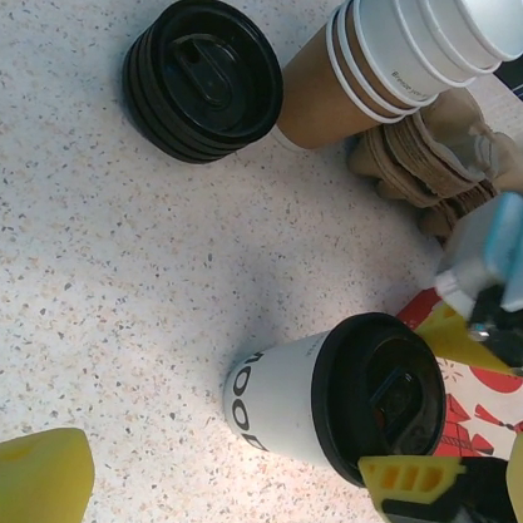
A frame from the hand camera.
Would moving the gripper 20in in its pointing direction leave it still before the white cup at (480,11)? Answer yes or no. No
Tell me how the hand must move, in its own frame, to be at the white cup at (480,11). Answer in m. Right: 0.095m, up: 0.081m, forward: 0.228m
